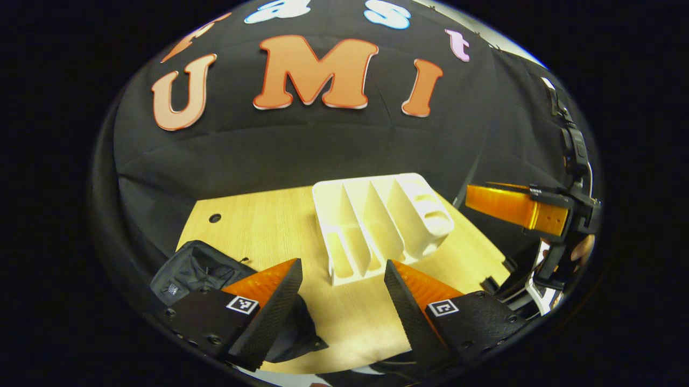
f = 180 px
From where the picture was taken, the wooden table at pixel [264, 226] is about 21.8 in away.
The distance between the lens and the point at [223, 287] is 11.9 in.
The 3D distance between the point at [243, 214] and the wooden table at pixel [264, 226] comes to 5.0 in.
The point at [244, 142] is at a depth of 20.4 in.
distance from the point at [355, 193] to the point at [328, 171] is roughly 10.7 in
